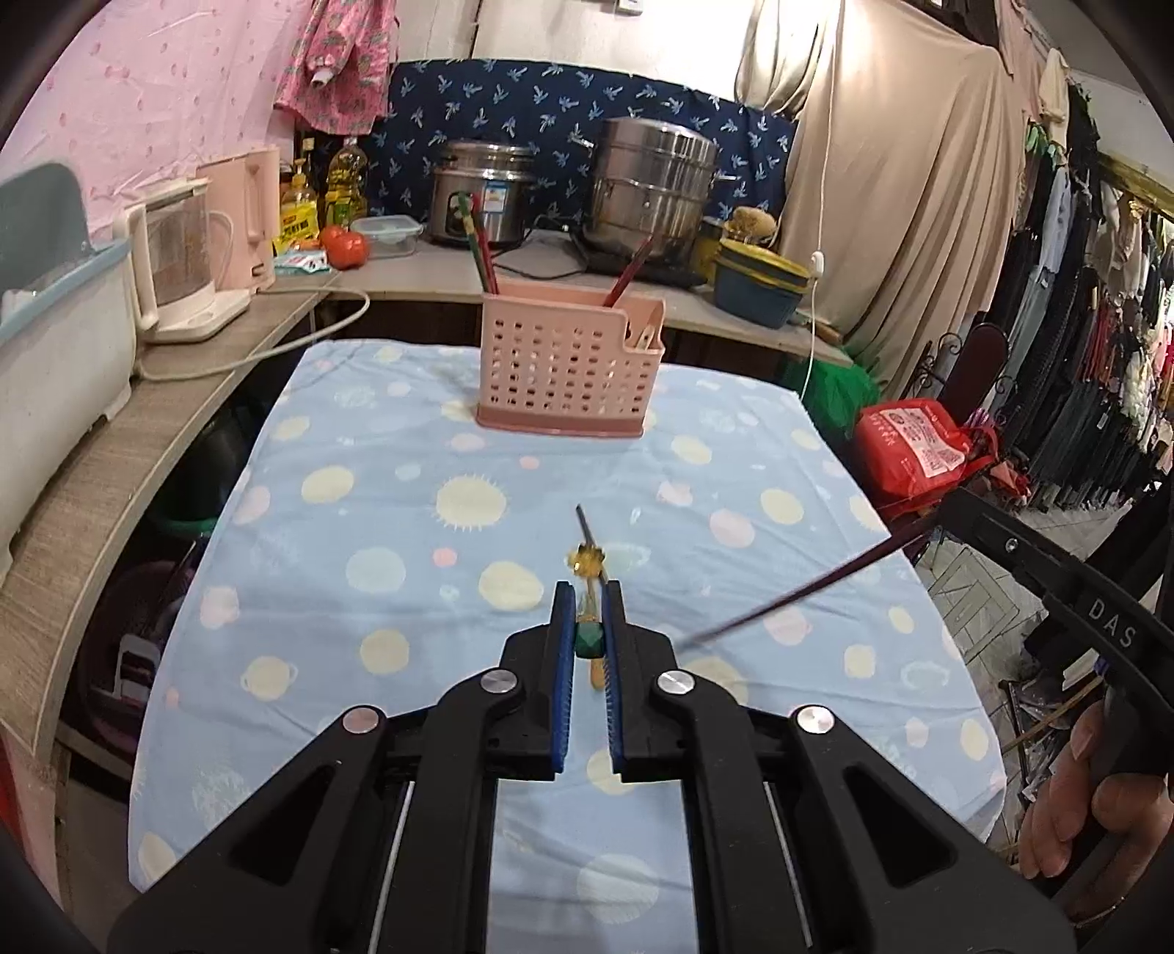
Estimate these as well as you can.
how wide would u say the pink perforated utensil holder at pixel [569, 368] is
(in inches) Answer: 7.2
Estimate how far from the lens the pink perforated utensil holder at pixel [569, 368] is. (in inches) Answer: 17.3
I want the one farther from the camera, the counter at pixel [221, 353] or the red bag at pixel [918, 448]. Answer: red bag
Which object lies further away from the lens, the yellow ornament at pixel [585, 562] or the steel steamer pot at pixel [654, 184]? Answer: steel steamer pot
